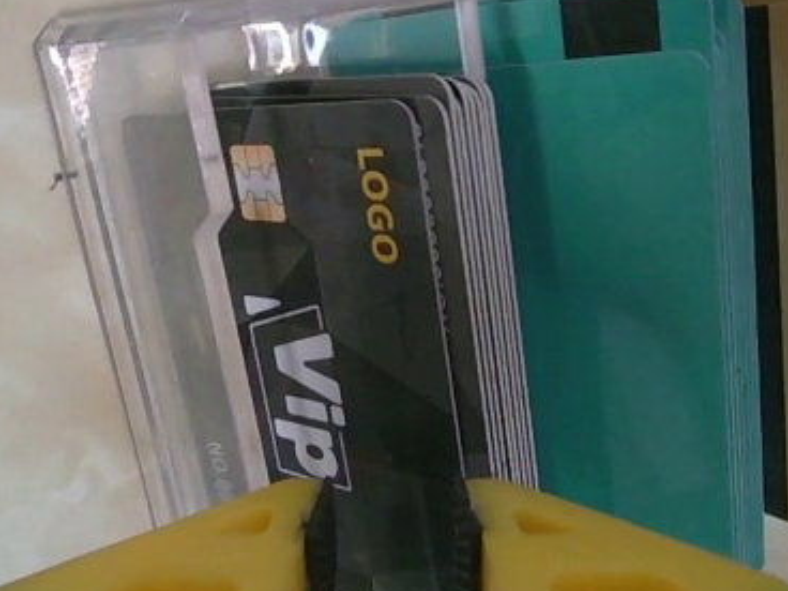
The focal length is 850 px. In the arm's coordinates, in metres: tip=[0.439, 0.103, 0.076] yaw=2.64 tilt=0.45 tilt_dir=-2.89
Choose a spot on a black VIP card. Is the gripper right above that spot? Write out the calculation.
Black VIP card: pixel (328, 236)
Going straight down, the gripper lands at: (326, 418)
Error right in the image ≈ 0.000 m
Error up in the image ≈ 0.027 m
Image right, in the arm's axes = (cos(yaw), sin(yaw)) = (cos(2.64), sin(2.64)) = (-0.877, 0.481)
Image up, in the arm's axes = (-sin(yaw), cos(yaw)) = (-0.481, -0.877)
Move = error right · image right + error up · image up = 0.000 · (-0.877, 0.481) + 0.027 · (-0.481, -0.877) = (-0.013, -0.024) m
Target = tip + move = (0.439, 0.103) + (-0.013, -0.024) = (0.426, 0.079) m
Length of the move = √((-0.013)² + (-0.024)²) = 0.027 m
Lined up (within 0.02 m)? 0.027 ≥ 0.02, so no
